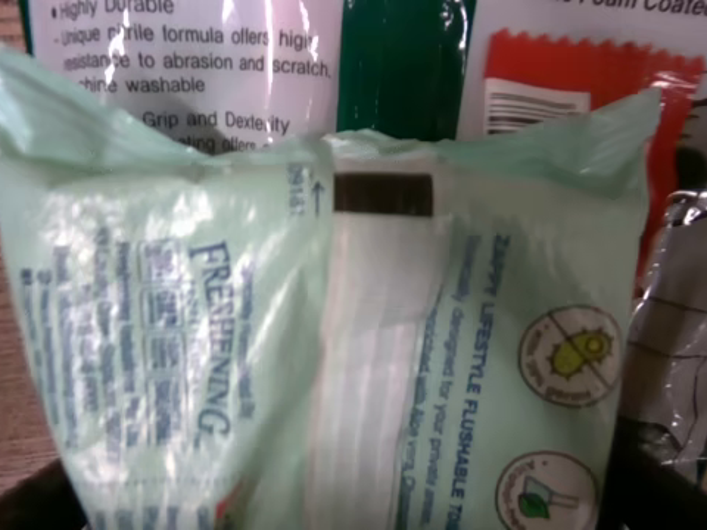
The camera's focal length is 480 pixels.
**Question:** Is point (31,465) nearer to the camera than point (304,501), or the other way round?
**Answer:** Point (304,501)

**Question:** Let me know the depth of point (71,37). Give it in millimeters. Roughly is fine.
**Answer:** 69 mm

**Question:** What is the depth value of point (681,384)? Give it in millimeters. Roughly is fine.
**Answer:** 95 mm

